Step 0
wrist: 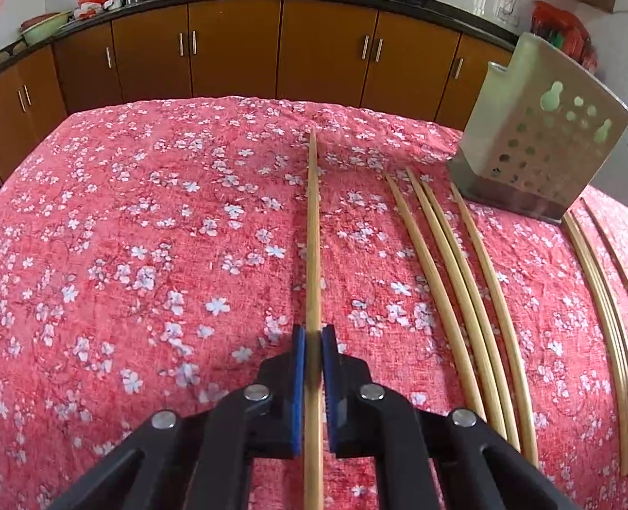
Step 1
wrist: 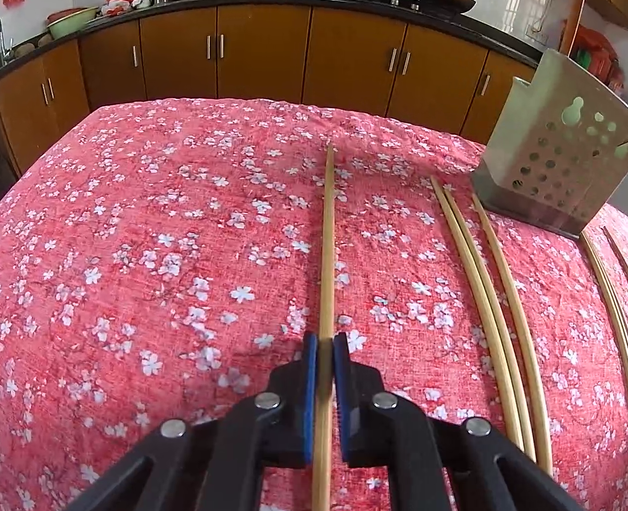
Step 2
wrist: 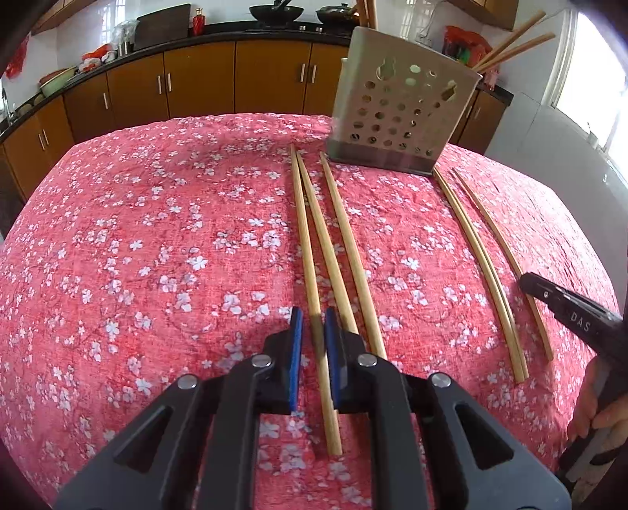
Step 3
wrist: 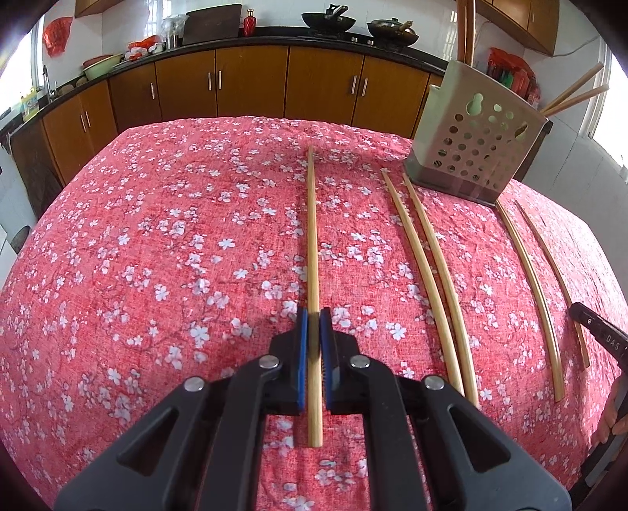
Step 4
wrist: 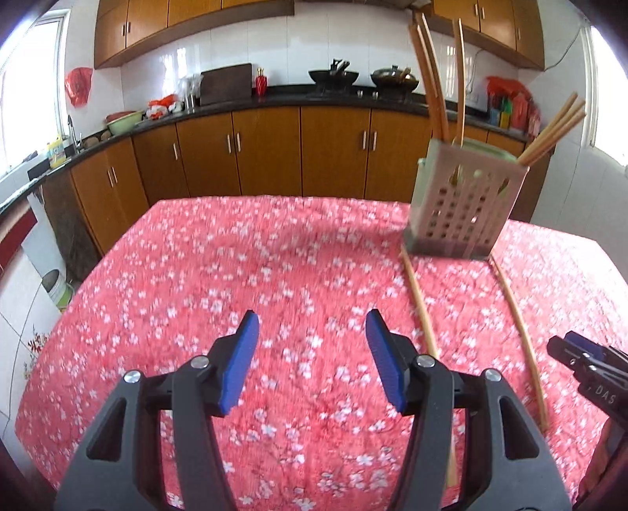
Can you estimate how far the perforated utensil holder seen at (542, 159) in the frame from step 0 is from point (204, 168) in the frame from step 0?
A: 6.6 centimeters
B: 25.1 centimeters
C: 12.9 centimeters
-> B
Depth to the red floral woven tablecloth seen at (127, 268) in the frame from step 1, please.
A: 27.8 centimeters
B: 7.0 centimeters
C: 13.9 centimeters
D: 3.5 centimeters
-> C
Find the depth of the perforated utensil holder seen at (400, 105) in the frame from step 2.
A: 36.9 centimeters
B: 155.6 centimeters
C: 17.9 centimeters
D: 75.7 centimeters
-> C
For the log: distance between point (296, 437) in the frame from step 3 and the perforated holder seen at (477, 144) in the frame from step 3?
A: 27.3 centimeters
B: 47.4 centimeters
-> A
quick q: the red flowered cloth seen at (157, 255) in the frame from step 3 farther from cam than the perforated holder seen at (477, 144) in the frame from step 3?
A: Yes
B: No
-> B
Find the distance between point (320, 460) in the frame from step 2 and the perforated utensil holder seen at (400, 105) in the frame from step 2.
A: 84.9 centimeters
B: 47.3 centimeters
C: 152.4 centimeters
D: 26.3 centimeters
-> D
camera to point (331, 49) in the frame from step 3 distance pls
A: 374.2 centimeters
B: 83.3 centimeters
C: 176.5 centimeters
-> B
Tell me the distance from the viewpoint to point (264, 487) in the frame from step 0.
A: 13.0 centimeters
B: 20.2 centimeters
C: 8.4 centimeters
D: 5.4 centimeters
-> C
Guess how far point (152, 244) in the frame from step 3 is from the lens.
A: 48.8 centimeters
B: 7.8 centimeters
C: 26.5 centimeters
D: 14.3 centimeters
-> D
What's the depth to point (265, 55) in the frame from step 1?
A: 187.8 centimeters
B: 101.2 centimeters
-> B
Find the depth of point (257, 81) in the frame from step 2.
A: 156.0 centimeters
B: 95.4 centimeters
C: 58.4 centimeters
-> B
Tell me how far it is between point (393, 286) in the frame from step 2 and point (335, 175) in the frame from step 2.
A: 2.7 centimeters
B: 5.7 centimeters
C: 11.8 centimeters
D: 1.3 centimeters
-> C
